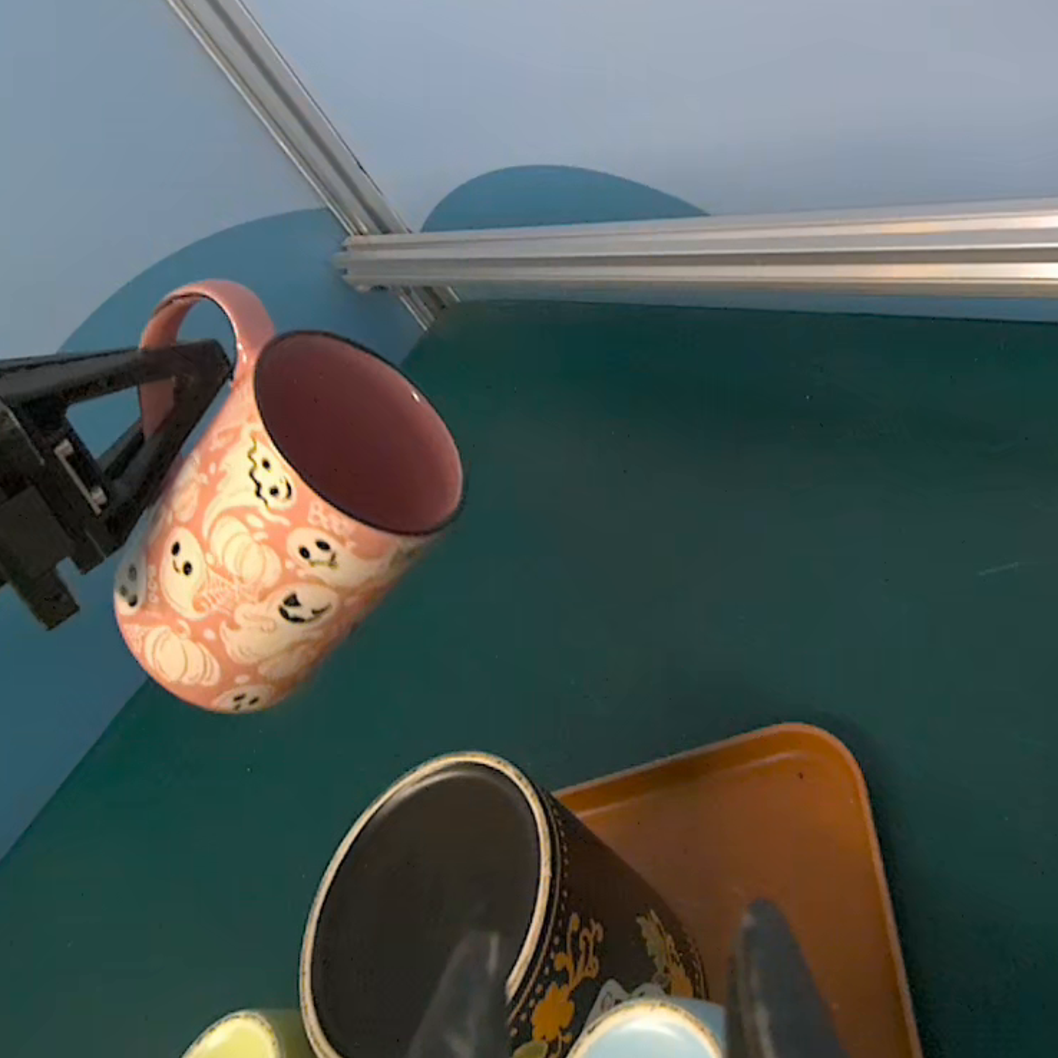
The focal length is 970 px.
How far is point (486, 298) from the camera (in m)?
0.861
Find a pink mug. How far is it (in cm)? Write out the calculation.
Position in the image: (258, 562)
Edge pixels: (121, 632), (359, 346)
Size in the image = sqrt((359 - 121)**2 + (632 - 346)**2) = 372 px
Actual size ~ 11.9 cm
Depth = focal length * actual size / size in the image = 970 * 11.9 / 372 = 31.0 cm
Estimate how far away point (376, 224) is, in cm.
85.7
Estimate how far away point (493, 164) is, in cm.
71.8
